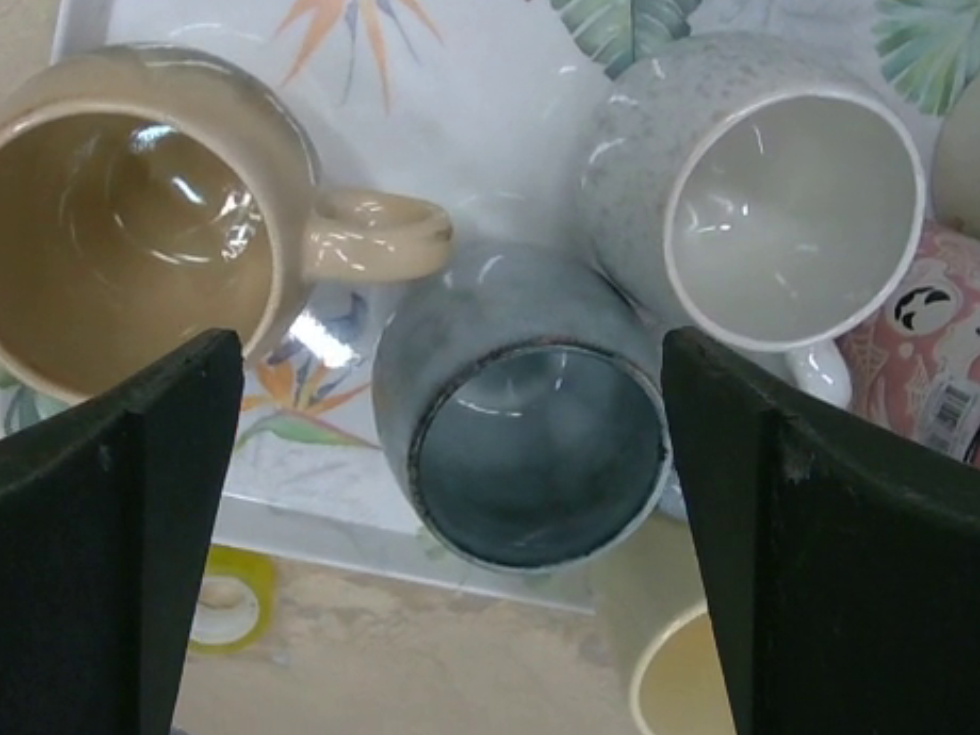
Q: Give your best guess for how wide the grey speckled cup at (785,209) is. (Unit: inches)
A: It's about 3.9 inches across.
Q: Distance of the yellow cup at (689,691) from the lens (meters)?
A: Somewhere near 0.295 meters.
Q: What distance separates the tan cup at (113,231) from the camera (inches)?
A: Close to 11.0 inches.
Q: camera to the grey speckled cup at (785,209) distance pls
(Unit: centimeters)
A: Around 30.2 centimeters.
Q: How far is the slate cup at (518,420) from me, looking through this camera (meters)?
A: Approximately 0.326 meters.
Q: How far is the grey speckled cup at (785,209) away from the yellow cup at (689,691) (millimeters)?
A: Roughly 175 millimeters.
